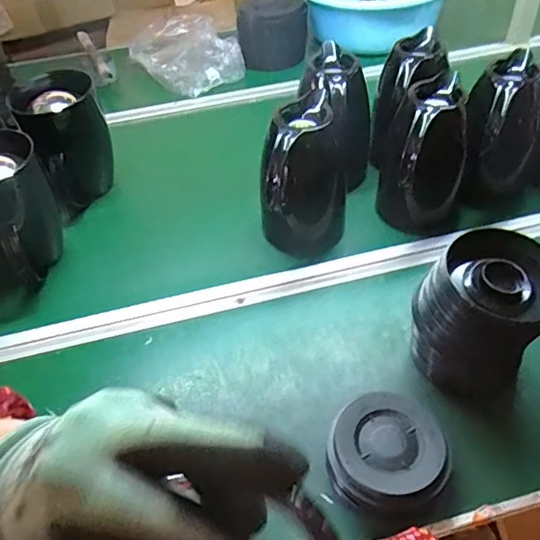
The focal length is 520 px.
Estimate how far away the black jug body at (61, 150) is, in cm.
84.5
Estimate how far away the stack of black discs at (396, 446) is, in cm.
53.6
